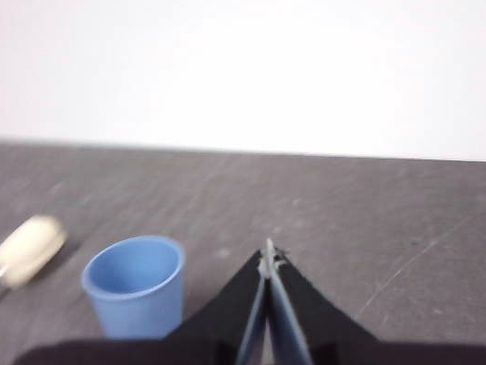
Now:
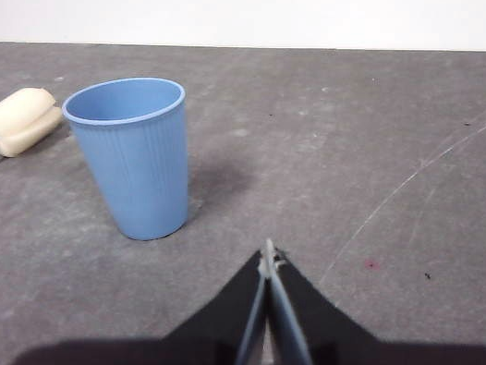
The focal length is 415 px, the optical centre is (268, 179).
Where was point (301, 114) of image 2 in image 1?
[276, 231]
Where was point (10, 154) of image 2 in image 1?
[17, 288]
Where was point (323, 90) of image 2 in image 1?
[295, 203]
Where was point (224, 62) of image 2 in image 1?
[206, 169]
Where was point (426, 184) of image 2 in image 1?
[383, 310]
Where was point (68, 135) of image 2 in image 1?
[69, 260]
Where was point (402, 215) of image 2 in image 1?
hidden
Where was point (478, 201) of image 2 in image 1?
[425, 328]
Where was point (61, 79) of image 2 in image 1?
[55, 189]
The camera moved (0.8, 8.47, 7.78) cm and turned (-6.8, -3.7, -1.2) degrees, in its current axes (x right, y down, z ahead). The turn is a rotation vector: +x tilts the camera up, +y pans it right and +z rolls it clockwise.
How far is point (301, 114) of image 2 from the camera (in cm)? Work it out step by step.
Match in image 1: (276, 231)
Lens distortion: small
Corrected for the turn = (276, 231) rotated by (6.8, 3.7, 1.2) degrees = (302, 182)
Disparity in y = 182 - 114 = 68 px
Pixels from centre = 182 - 179 = 3 px
Depth = (focal length * move down - pixels from centre * move ahead) / disparity = (415 * 8.47 - 3 * 7.78) / 68 = (3515.05 - 23.34) / 68 = 3491.71 / 68 = 51.3 cm
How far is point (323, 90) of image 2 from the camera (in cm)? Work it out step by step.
Match in image 1: (295, 203)
Lens distortion: small
Corrected for the turn = (295, 203) rotated by (6.8, 3.7, 1.2) degrees = (322, 155)
Disparity in y = 155 - 90 = 65 px
Pixels from centre = 155 - 179 = -24 px
Depth = (focal length * move down - pixels from centre * move ahead) / disparity = (415 * 8.47 - (-24) * 7.78) / 65 = (3515.05 - (-186.72)) / 65 = 3701.77 / 65 = 57.0 cm
